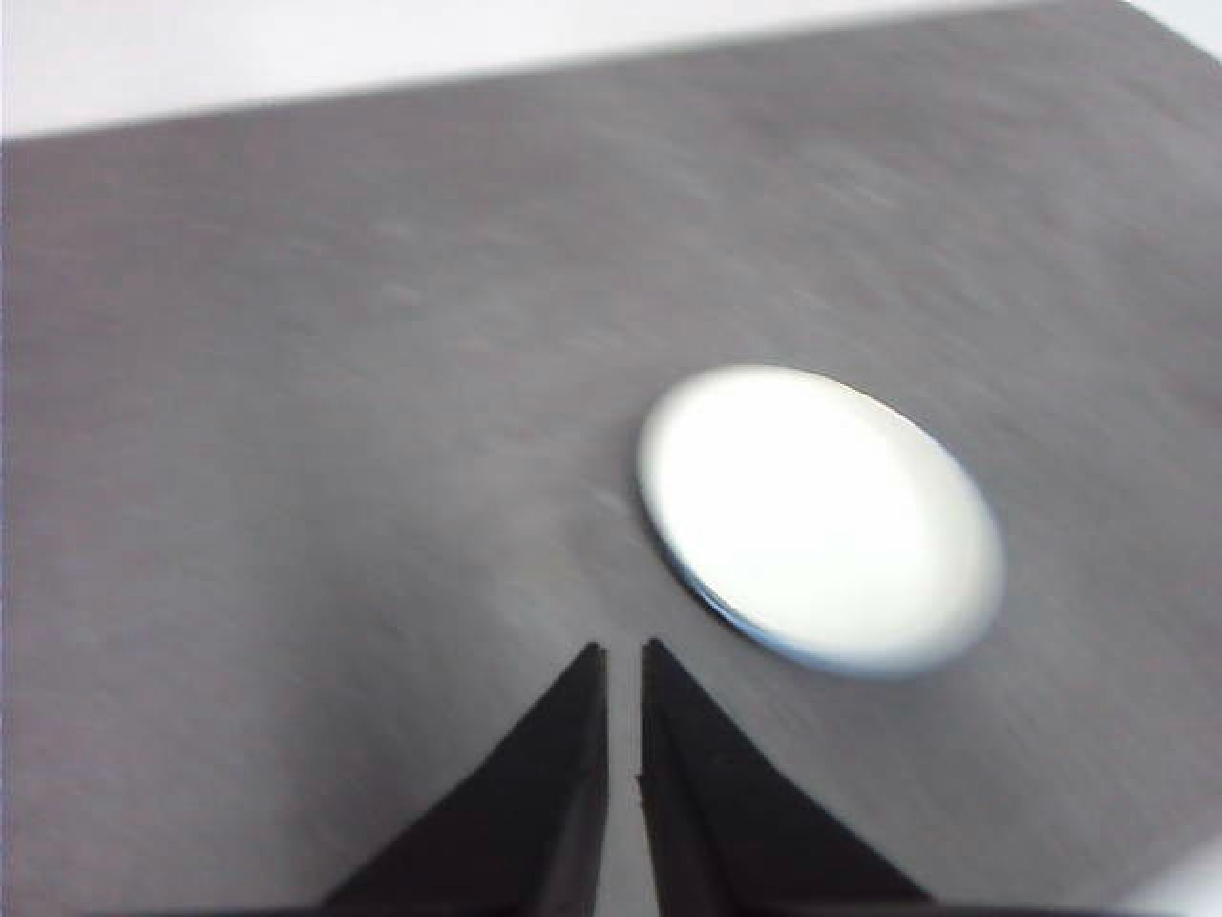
breadth of the white plate: 242 mm
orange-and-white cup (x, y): orange-and-white cup not found
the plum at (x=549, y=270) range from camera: plum not visible
viewer distance to the desk at (x=289, y=421): 555 mm
